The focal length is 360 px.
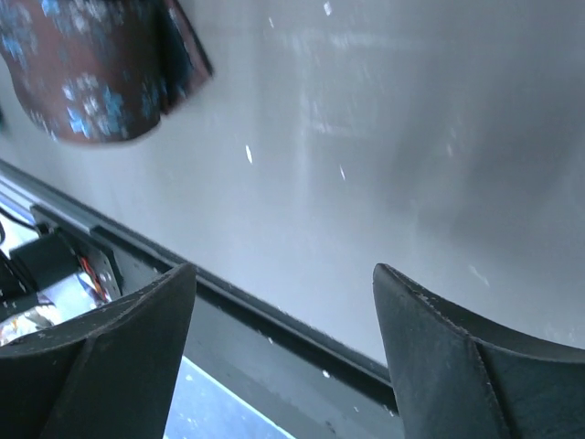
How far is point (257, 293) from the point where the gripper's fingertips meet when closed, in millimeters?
131

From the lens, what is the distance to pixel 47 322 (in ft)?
2.77

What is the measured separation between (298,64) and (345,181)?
60 millimetres

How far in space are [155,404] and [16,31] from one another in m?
0.16

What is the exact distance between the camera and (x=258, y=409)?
1.171 feet

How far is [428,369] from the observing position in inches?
3.63

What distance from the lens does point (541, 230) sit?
13.6cm

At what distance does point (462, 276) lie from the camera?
0.17 metres

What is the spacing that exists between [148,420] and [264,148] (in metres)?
0.14

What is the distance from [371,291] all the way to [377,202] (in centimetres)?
5.7

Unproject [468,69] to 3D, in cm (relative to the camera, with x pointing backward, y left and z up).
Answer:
(-12.7, -6.3, 5.4)

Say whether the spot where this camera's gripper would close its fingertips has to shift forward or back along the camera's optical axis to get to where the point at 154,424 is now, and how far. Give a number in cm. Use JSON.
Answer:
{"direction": "back", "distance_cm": 4.4}

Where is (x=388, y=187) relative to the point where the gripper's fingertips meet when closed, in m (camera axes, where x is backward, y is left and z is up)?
(-0.018, -0.049, 0.037)

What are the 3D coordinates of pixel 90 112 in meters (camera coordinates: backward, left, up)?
(-0.173, 0.098, 0.054)

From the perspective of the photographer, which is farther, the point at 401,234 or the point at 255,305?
the point at 255,305

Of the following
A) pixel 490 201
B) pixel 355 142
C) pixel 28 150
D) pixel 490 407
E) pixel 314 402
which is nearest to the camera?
pixel 490 407

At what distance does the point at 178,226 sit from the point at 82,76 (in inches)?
5.98

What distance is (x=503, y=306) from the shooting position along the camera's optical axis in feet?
0.52

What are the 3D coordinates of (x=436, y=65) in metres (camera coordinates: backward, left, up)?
(-0.132, -0.054, 0.058)

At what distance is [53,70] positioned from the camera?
161mm

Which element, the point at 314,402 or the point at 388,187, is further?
the point at 314,402

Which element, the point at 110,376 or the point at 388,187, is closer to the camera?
the point at 110,376

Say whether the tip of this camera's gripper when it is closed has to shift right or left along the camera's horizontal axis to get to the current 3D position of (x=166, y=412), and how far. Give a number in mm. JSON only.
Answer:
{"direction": "left", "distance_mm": 37}

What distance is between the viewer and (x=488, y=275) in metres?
0.16

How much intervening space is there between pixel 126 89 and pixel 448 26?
0.477 ft

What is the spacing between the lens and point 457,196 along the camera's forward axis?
0.15 m

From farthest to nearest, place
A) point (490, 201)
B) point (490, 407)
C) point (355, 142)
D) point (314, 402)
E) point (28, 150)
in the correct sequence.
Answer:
point (28, 150)
point (314, 402)
point (355, 142)
point (490, 201)
point (490, 407)
